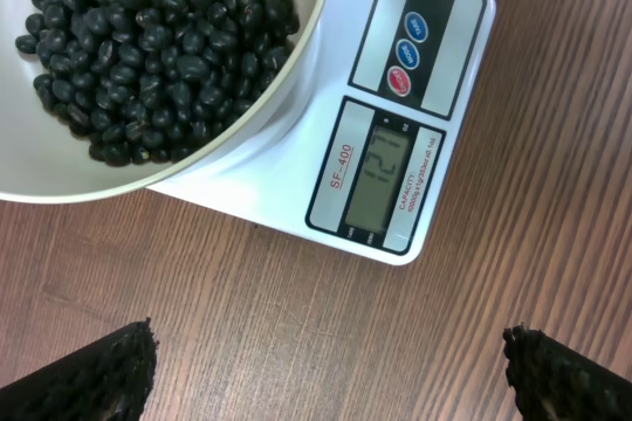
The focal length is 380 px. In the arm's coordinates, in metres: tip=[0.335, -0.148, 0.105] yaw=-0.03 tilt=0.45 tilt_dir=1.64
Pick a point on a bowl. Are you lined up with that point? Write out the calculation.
Bowl: pixel (199, 158)
Going straight down, the gripper lands at: (349, 271)
Error right in the image ≈ -0.040 m
Error up in the image ≈ 0.048 m
Image right, in the arm's axes = (cos(yaw), sin(yaw)) = (cos(-0.03), sin(-0.03)) = (1.000, -0.030)
Image up, in the arm's axes = (-sin(yaw), cos(yaw)) = (0.030, 1.000)
Move = error right · image right + error up · image up = -0.040 · (1.000, -0.030) + 0.048 · (0.030, 1.000) = (-0.039, 0.049) m
Goal = tip + move = (0.335, -0.148) + (-0.039, 0.049) = (0.296, -0.099) m
Distance to move = √((-0.039)² + 0.049²) = 0.063 m
Lined up (within 0.02 m)? 0.063 ≥ 0.02, so no
